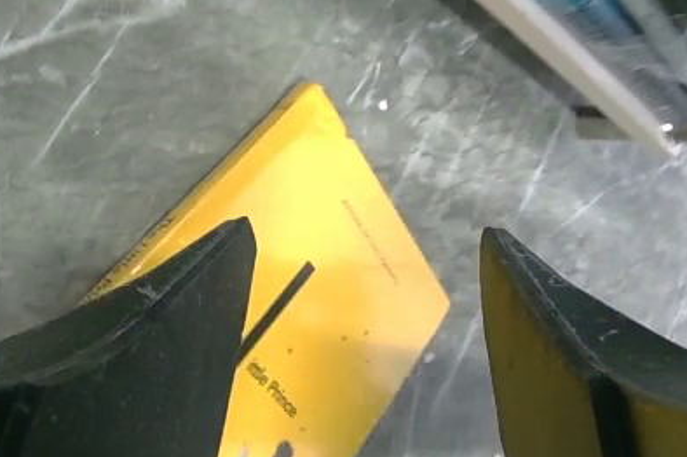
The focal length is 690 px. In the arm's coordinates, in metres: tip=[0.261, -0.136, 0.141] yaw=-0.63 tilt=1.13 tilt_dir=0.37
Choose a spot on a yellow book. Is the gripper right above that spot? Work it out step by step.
Yellow book: pixel (349, 302)
Spot straight below the gripper: (92, 201)
Gap right in the image ≈ 0.112 m
Gap up in the image ≈ -0.051 m
Image right, in the arm's axes = (cos(yaw), sin(yaw)) = (cos(-0.63), sin(-0.63)) = (0.808, -0.589)
Image up, in the arm's axes = (-sin(yaw), cos(yaw)) = (0.589, 0.808)
Move = gap right · image right + gap up · image up = 0.112 · (0.808, -0.589) + (-0.051) · (0.589, 0.808) = (0.060, -0.107) m
Goal = tip + move = (0.261, -0.136) + (0.060, -0.107) = (0.321, -0.243) m
Length of the move = √(0.060² + (-0.107)²) = 0.123 m
Lined up (within 0.02 m)? 0.123 ≥ 0.02, so no
